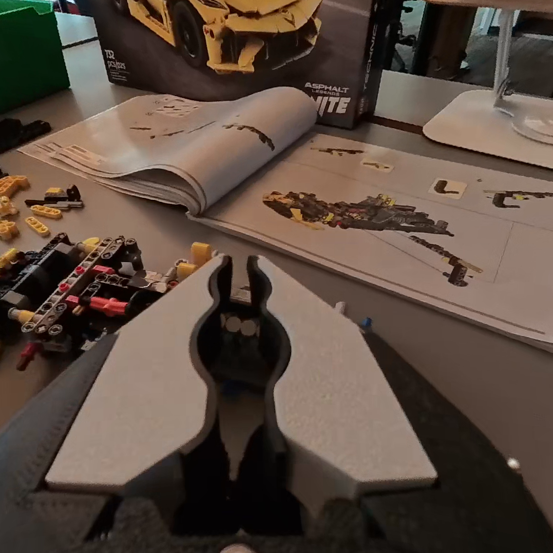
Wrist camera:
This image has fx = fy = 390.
Prompt: Please tell me whether pixel (402,319) or pixel (518,460) is farther from the camera. Use a full sentence.
Response: From the camera's viewpoint, the farther of pixel (402,319) and pixel (518,460) is pixel (402,319).

Prompt: Who's farther from the camera here, pixel (373,169) or pixel (537,354)? Use a full sentence.
Response: Comparing pixel (373,169) with pixel (537,354), the object at greater depth is pixel (373,169).

Prompt: I'd like the distance from the camera to pixel (527,338). I need it in centimeters. Use a full sentence.
Response: Pixel (527,338) has a depth from the camera of 23.2 centimetres.

